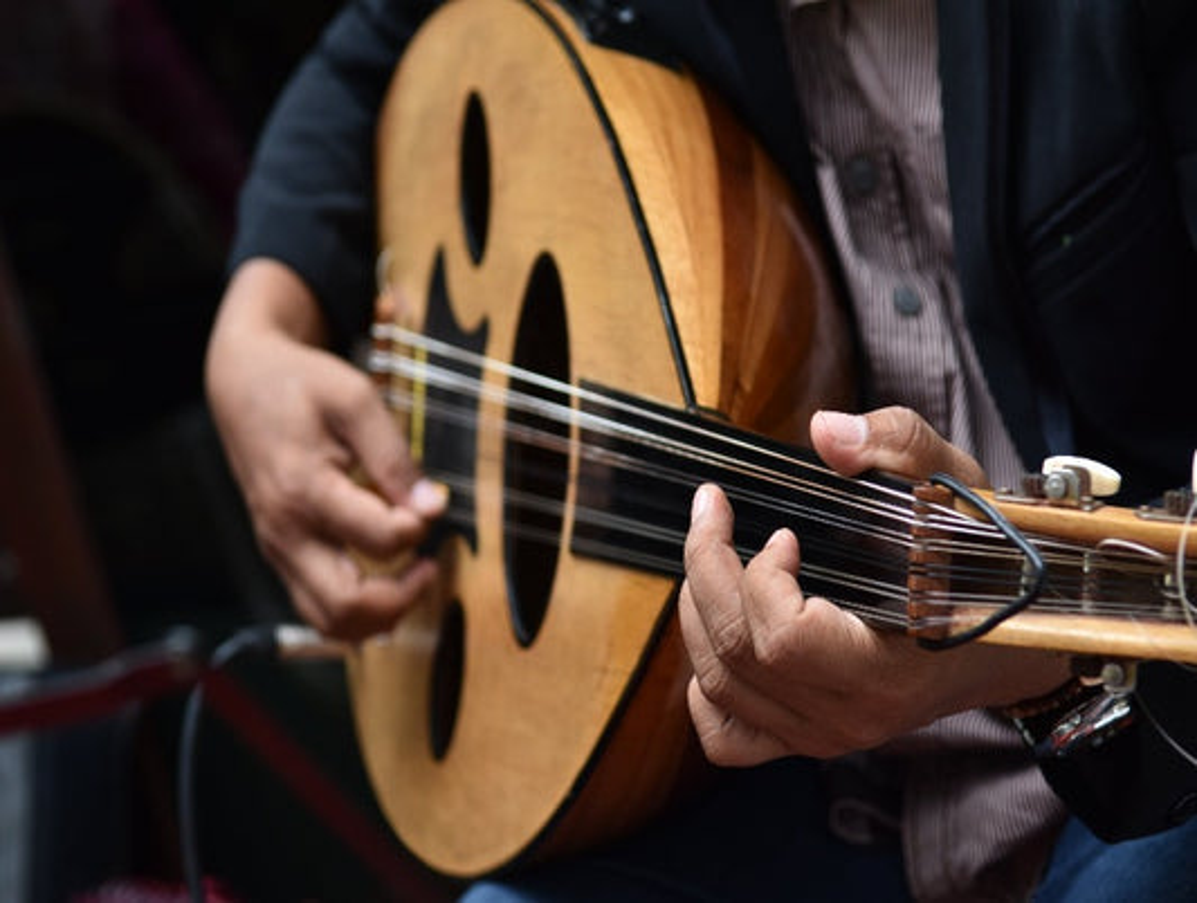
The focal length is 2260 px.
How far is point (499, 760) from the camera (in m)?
1.016
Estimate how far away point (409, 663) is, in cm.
115.3
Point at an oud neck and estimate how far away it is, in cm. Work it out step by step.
Location: (755, 488)
Opposite edges: (585, 457), (908, 555)
Size in pixels = sqrt((908 - 585)^2 + (555 - 457)^2) = 338 px
Real size: about 13.0 cm
Depth = focal length * real size / size in pixels = 2260 * 13.0 / 338 = 86.9 cm
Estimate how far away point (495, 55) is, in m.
1.112
